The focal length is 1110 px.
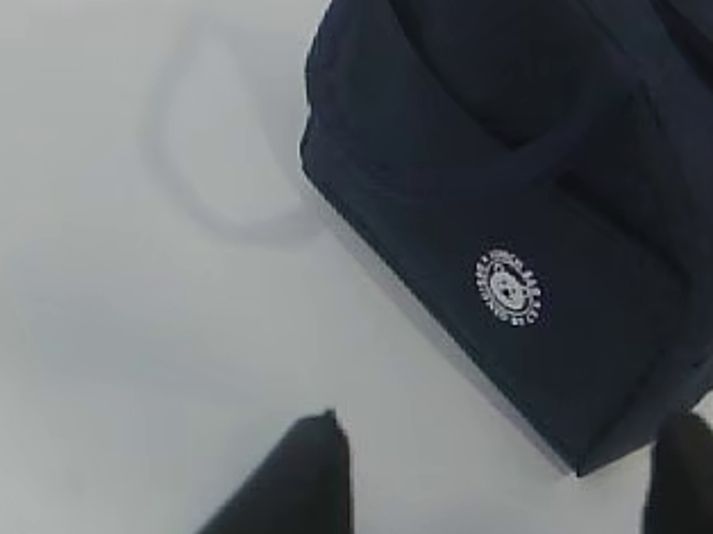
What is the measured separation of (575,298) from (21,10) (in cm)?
36.1

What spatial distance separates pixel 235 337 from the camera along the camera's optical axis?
49.5cm

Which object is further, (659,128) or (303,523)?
(659,128)

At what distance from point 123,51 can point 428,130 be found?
0.24m

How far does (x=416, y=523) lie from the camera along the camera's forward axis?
44.7 centimetres

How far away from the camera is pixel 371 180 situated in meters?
0.47

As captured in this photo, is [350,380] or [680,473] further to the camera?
[350,380]

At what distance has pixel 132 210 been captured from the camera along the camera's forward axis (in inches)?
21.01

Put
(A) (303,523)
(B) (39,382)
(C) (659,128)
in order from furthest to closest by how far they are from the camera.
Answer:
(B) (39,382) → (C) (659,128) → (A) (303,523)

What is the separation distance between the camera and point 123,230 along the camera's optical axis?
52.6 cm

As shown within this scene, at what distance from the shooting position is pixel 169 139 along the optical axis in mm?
561

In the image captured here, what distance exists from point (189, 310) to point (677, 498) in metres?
0.41

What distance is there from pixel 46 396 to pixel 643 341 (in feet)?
0.80

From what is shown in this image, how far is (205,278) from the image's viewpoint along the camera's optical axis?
1.683ft

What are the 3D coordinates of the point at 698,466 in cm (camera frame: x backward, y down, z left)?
(-10.2, 1.8, -3.1)

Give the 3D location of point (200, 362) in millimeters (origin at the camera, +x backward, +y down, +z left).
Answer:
(-486, 40, 65)

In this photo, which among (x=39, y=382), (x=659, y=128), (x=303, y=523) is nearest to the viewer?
(x=303, y=523)

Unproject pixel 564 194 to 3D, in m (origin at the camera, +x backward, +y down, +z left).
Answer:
(-0.382, -0.025, -0.072)

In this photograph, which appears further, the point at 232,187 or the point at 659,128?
the point at 232,187

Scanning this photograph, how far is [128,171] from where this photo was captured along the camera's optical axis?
548mm

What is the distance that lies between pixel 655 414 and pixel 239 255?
0.670ft

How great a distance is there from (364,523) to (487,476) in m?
0.05

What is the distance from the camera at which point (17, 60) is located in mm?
588
